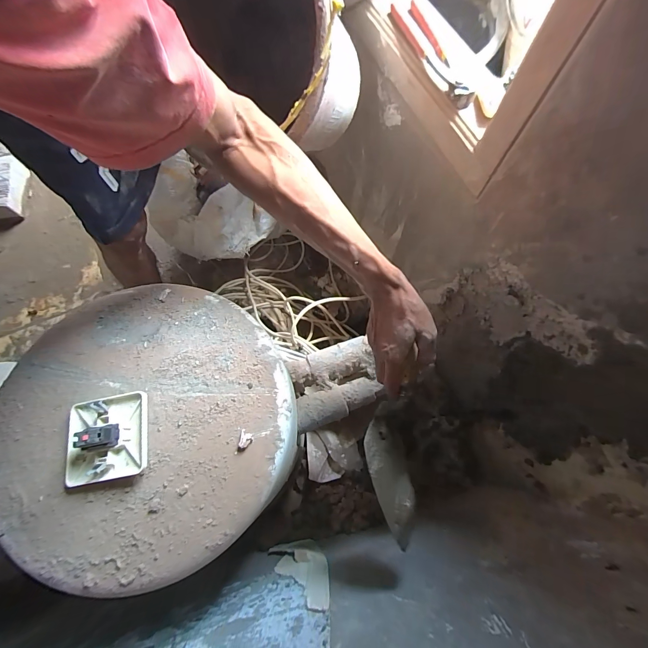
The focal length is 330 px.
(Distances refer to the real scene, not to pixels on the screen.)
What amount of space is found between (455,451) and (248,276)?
667mm

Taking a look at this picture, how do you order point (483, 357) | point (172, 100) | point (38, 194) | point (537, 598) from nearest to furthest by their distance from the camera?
1. point (172, 100)
2. point (537, 598)
3. point (483, 357)
4. point (38, 194)

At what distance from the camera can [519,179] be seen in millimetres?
377

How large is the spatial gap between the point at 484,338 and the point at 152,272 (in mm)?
644

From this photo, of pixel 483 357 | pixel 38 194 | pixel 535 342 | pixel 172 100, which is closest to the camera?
pixel 172 100

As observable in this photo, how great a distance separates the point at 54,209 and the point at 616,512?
4.971 ft

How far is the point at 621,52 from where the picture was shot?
0.251m

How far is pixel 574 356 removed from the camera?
15.40 inches

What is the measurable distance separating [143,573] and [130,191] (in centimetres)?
48.1

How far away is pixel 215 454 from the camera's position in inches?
13.71

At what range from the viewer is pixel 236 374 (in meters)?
0.381

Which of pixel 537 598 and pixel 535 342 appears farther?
pixel 535 342

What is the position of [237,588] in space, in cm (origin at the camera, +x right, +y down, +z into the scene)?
(-12.9, 39.6, 49.6)

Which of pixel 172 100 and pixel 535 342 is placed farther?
pixel 535 342

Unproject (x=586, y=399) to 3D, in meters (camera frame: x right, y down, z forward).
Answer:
(0.317, 0.092, 0.402)

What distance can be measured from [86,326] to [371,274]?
1.161 ft

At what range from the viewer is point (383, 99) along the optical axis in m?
0.566

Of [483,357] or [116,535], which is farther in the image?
[483,357]

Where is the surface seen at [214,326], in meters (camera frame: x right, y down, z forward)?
(-0.134, 0.003, 0.407)

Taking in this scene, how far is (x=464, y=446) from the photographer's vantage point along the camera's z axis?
738 millimetres

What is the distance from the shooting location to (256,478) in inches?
13.82

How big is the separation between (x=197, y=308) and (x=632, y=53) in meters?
0.463

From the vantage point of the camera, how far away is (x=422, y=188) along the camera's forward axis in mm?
565
